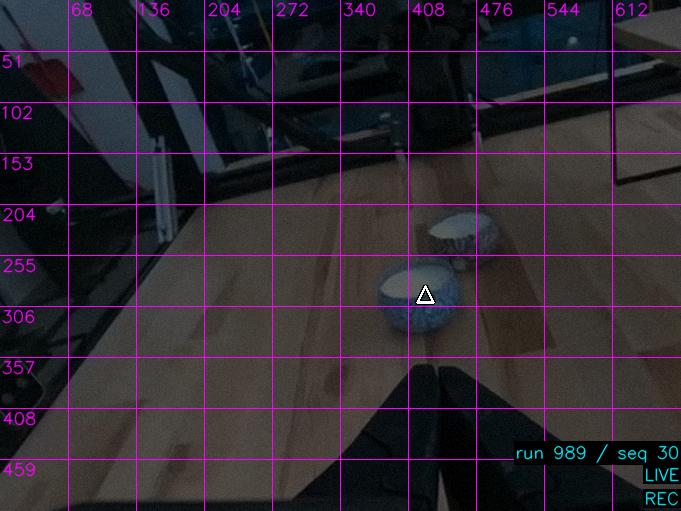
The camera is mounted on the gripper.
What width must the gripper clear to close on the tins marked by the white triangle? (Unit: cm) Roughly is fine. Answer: 6
